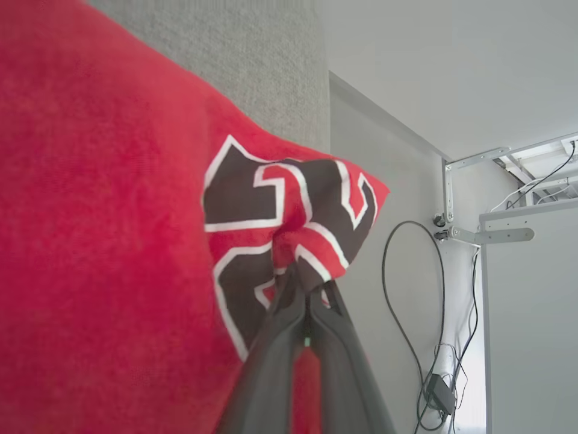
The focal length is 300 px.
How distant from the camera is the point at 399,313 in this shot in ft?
2.379

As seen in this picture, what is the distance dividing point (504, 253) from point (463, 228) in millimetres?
151

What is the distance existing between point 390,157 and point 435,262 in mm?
337

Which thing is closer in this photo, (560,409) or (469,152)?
(560,409)

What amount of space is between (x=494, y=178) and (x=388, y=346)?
931 millimetres

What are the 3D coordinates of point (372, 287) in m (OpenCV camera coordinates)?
(0.193, 0.164, 0.682)

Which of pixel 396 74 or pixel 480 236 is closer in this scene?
pixel 396 74

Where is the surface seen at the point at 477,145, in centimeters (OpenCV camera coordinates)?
(57.8, -21.9, 88.2)

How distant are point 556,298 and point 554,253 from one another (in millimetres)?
115

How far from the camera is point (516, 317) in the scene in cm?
78.2

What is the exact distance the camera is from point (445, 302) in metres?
0.850

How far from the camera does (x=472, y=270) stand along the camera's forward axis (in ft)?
3.201

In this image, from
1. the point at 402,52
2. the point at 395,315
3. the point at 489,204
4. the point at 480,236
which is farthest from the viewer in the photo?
the point at 489,204

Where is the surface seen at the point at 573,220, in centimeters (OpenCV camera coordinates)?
(73.3, 0.9, 71.5)

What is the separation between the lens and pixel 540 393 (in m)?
0.717

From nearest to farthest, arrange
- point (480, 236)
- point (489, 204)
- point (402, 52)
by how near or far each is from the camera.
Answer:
point (402, 52), point (480, 236), point (489, 204)

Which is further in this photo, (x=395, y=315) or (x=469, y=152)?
(x=469, y=152)

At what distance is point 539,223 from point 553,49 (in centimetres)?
45.6

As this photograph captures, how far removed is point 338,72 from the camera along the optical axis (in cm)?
63.3

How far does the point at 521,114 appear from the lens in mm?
728

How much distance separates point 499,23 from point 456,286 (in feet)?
2.323

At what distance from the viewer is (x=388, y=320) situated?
699 mm

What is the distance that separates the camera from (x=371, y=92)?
683 millimetres
